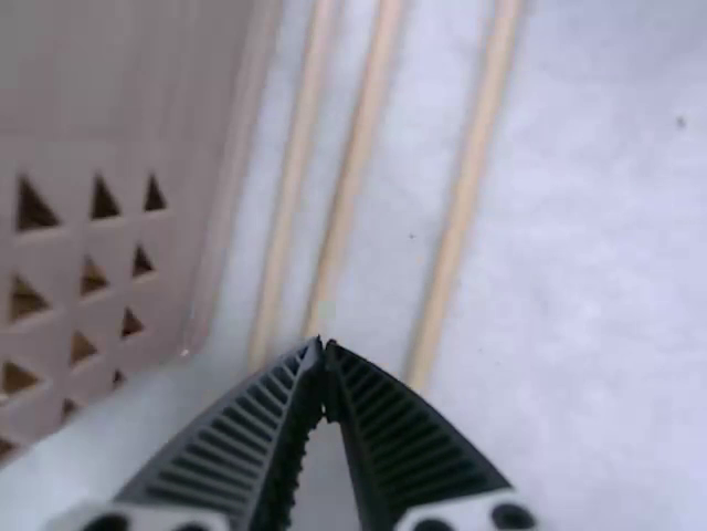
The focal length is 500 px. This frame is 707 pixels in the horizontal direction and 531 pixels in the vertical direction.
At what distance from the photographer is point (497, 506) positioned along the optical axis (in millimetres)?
78

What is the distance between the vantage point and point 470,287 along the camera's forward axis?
13.2cm

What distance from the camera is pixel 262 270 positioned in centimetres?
14.4

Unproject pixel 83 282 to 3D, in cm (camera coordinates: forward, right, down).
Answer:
(10.3, -5.3, 0.5)

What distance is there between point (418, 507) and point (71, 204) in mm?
80

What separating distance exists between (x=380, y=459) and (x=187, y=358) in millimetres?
83

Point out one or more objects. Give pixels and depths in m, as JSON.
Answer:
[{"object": "basket wall", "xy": [112, 166], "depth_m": 0.098}]

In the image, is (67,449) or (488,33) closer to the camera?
(488,33)

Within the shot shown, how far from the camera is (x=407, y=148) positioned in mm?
129

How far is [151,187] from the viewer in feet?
0.368

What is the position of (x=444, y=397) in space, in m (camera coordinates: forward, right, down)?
(0.140, 0.028, 0.038)

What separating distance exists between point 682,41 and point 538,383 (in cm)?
8.7

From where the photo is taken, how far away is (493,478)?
3.41 inches

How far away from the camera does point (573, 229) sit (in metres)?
0.124

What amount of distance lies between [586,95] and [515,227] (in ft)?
0.112

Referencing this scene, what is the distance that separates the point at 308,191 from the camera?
0.447ft

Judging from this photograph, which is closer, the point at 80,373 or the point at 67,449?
the point at 80,373
